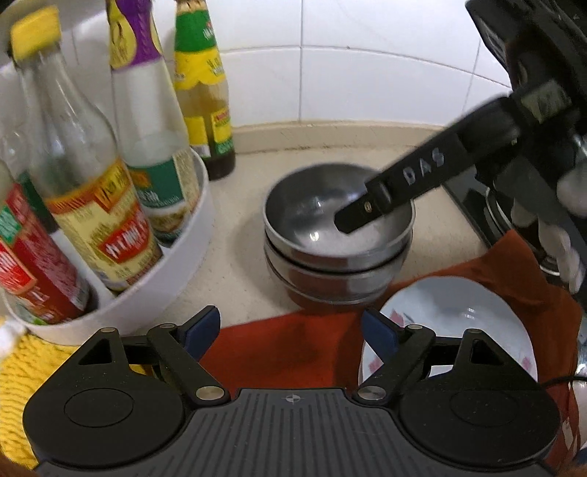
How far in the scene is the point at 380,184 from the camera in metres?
0.146

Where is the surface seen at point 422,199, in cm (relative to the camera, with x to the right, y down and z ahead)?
(18.8, -6.7, 36.0)

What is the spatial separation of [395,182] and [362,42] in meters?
0.320

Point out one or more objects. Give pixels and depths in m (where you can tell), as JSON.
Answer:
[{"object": "white tiled wall", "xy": [367, 73], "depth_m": 0.355}, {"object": "red cloth", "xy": [286, 348], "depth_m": 0.224}, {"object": "yellow mat", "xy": [22, 367]}, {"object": "white round caddy", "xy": [157, 282], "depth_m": 0.202}, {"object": "white plate", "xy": [458, 323], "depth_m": 0.226}, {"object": "speckled table", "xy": [242, 257], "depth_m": 0.292}]

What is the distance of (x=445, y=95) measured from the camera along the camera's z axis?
0.392 metres

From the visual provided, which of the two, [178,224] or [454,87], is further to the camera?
[454,87]

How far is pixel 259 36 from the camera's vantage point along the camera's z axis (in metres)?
0.291

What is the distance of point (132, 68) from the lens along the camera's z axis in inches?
5.13

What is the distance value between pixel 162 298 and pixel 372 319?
6.87 inches

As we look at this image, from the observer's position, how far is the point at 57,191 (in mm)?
110

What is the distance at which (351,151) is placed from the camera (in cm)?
42.9

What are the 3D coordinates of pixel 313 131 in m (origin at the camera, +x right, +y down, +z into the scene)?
(0.034, -0.183, 0.411)

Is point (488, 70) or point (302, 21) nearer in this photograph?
point (302, 21)

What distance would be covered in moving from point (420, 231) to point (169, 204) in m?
0.288

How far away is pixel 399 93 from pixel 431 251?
0.278m

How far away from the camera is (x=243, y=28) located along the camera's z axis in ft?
0.906

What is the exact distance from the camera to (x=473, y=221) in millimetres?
332

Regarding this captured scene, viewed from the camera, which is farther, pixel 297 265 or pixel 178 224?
pixel 178 224
